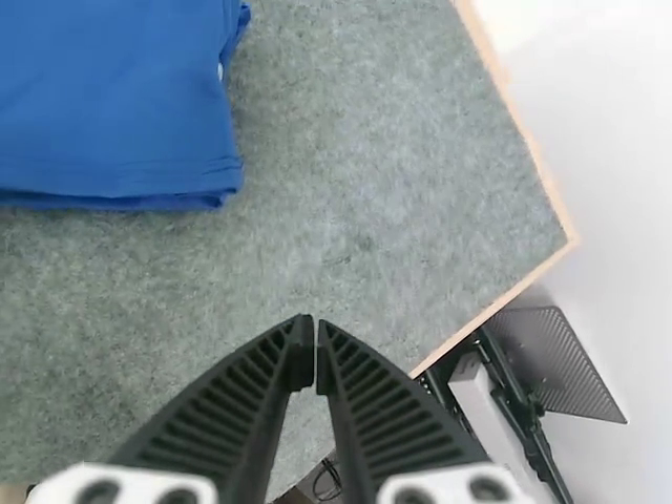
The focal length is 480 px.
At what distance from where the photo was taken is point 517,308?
894 mm

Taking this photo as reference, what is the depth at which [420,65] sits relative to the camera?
38.7 centimetres

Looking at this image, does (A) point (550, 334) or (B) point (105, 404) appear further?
(A) point (550, 334)

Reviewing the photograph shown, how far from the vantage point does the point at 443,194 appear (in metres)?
0.384

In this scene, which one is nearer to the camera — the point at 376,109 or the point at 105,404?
the point at 105,404

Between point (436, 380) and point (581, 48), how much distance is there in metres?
0.704

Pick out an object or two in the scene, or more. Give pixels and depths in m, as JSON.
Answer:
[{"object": "folded blue shirt", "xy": [116, 95], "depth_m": 0.266}]

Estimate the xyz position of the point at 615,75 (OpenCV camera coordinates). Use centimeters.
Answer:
(32.3, -19.7, 54.5)

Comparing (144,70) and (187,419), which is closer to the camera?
(187,419)

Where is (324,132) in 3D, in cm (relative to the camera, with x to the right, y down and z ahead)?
(-0.5, -8.4, 34.6)

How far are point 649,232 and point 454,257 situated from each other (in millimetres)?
396

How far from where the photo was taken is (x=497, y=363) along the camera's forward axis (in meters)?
0.967

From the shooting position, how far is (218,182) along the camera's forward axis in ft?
0.913

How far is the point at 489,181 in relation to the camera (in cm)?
40.4

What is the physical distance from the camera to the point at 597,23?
1.658ft

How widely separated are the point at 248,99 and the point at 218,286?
12.8 cm

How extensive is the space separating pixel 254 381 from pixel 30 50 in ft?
0.804

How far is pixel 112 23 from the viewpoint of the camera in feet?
0.891
